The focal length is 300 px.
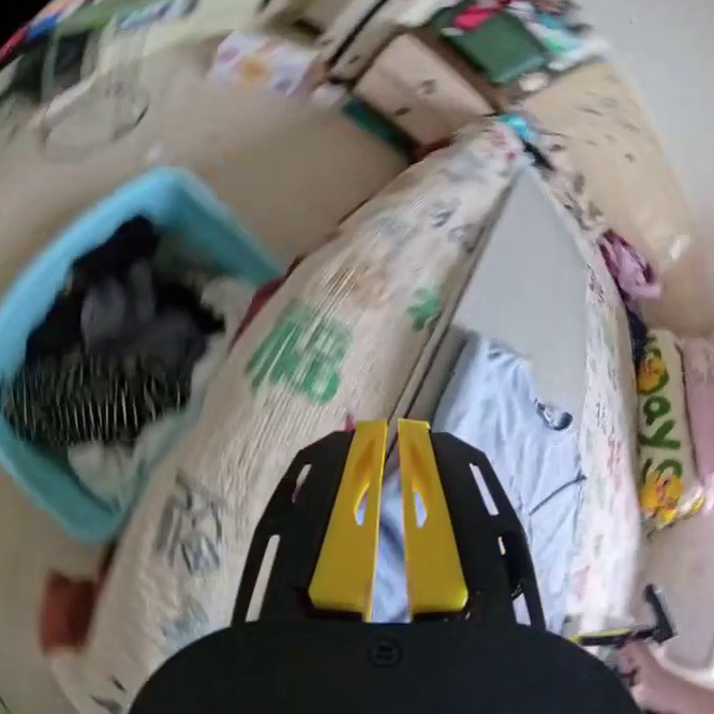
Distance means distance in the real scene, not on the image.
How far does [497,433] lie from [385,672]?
37.1 centimetres

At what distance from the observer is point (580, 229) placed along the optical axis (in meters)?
1.020

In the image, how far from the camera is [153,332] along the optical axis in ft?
1.534

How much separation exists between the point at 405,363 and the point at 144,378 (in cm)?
42.7

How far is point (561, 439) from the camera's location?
0.440m

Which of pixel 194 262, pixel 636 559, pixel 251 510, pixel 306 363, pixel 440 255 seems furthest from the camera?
pixel 636 559

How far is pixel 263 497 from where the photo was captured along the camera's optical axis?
0.716 ft

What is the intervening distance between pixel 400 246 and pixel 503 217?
1.064 ft

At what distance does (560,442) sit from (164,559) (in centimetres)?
58.1

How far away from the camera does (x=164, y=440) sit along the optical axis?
1.397ft

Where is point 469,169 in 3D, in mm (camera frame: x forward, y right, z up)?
(578, 229, 424)

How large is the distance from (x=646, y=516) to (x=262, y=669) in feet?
5.410

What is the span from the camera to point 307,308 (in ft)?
1.025

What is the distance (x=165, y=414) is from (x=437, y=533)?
1.675ft

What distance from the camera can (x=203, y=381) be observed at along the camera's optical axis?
498 millimetres

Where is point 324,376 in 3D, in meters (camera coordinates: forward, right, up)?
(0.282, -0.031, -0.018)

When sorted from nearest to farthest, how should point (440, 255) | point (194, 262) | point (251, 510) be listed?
point (251, 510), point (440, 255), point (194, 262)

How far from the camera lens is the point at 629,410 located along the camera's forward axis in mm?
881

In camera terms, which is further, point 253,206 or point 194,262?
point 253,206

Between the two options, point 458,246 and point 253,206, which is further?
point 253,206

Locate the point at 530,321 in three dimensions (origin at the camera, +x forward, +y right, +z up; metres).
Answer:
(0.487, 0.307, 0.075)

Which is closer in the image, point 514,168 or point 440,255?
point 440,255

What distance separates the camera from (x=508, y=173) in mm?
698
